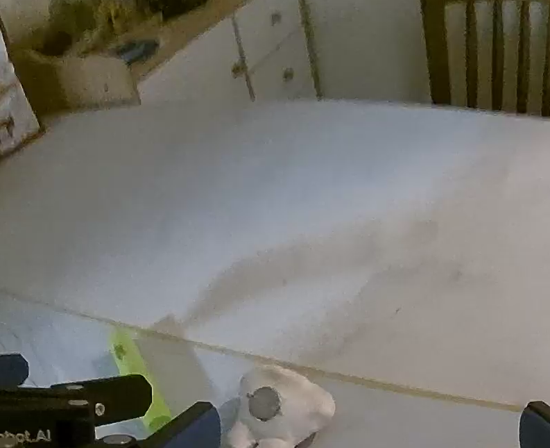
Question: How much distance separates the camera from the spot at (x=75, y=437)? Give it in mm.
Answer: 161 mm

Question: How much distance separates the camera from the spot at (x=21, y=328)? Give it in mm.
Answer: 386 mm

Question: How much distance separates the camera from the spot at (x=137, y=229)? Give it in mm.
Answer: 444 mm

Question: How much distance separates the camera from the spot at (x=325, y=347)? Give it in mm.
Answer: 300 mm

